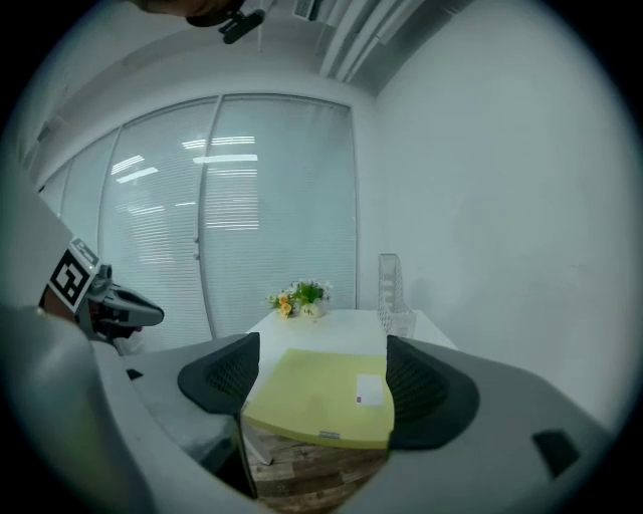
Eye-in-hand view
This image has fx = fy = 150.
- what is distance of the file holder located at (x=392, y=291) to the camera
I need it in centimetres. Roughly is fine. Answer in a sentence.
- Relative to the camera, the file holder located at (x=392, y=291) sits at a depth of 61 cm.
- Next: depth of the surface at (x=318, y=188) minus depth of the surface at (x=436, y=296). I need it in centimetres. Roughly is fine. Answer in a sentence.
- The depth gap between the surface at (x=436, y=296) and the farther surface at (x=318, y=188) is 30 cm.
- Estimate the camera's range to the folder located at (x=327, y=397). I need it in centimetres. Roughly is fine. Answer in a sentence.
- The folder located at (x=327, y=397) lies at roughly 25 cm from the camera.
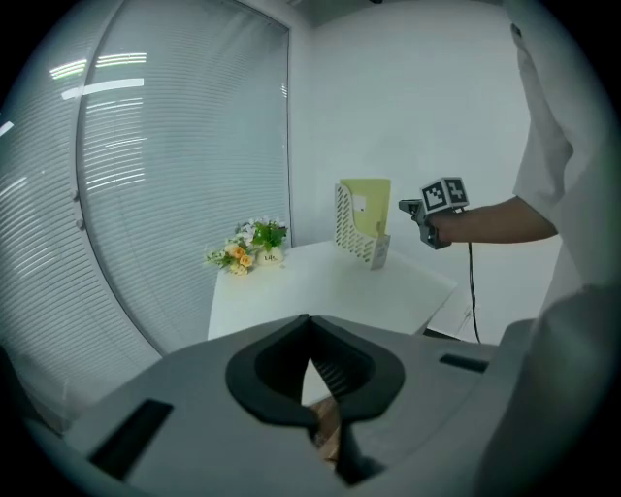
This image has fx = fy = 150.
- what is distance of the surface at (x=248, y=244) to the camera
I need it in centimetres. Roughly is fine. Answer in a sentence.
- Relative to the camera, the surface at (x=248, y=244) sits at a depth of 49 cm.
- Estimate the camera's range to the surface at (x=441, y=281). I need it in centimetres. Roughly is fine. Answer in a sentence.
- The surface at (x=441, y=281) lies at roughly 44 cm from the camera.
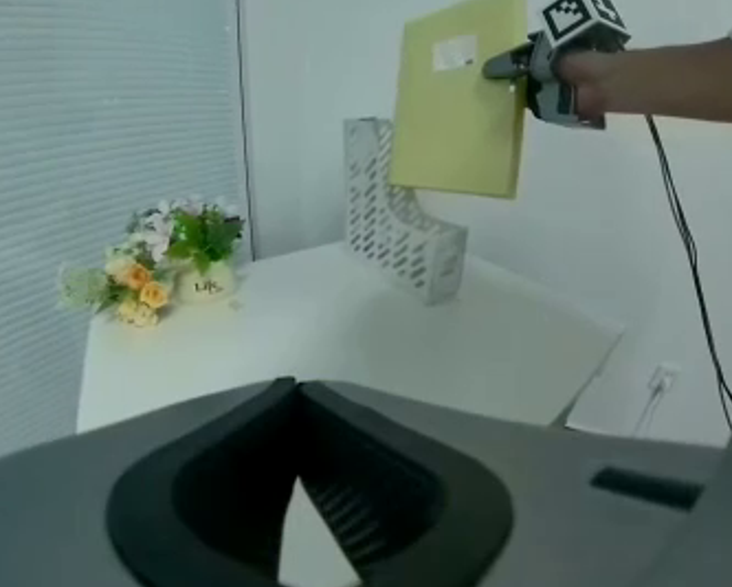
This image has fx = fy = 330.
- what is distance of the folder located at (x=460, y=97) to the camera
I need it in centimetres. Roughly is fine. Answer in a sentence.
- Relative to the camera, the folder located at (x=460, y=97) sits at a depth of 47 cm.
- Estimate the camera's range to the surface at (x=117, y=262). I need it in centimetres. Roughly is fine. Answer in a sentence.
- The surface at (x=117, y=262) lies at roughly 43 cm from the camera.
